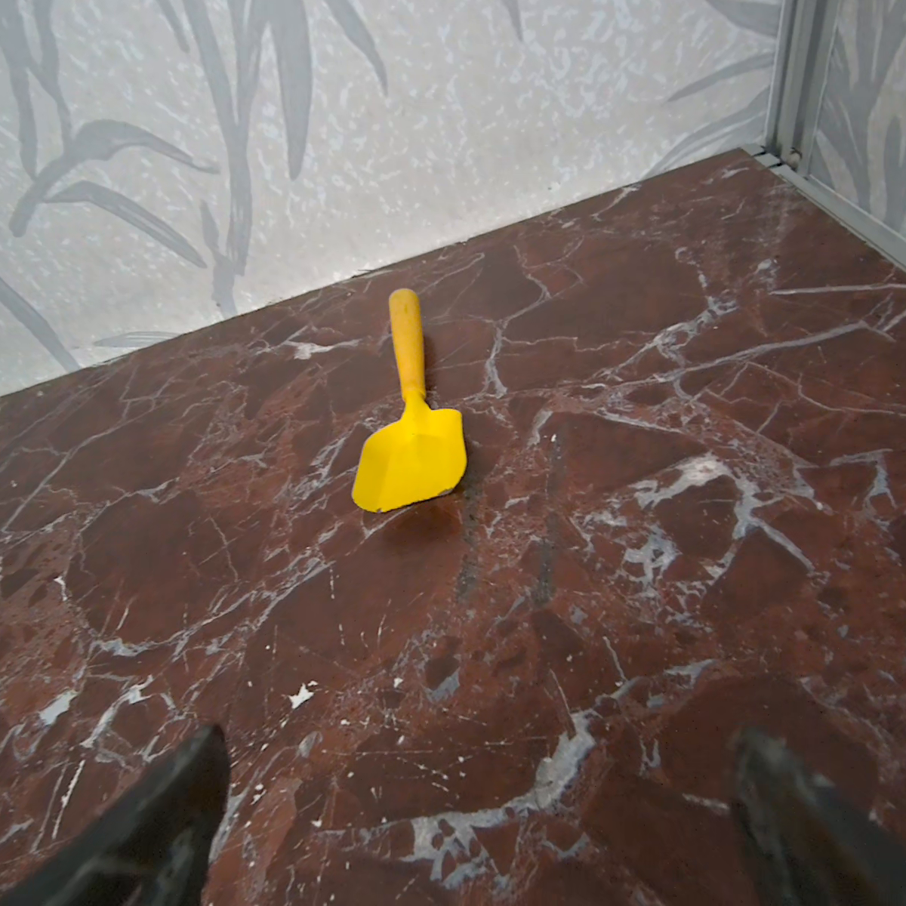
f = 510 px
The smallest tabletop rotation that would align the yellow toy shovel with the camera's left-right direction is 88°.
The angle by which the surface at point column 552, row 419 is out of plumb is 90°.
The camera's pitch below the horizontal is 45°.
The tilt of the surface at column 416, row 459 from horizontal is 11°.
